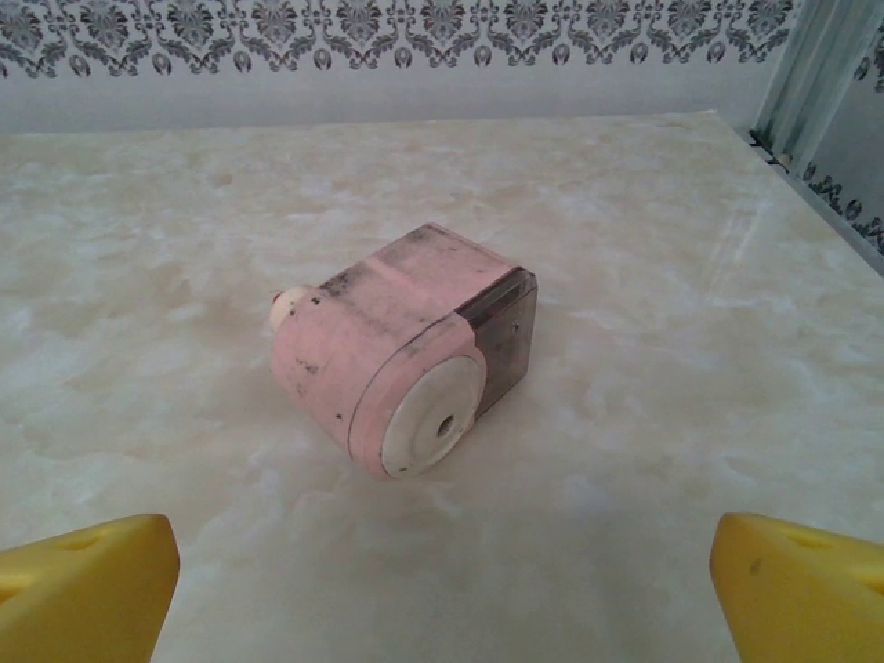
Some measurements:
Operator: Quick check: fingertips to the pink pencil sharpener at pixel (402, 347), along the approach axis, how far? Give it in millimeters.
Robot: Approx. 83 millimeters.
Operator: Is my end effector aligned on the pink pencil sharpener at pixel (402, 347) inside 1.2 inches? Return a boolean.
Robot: True
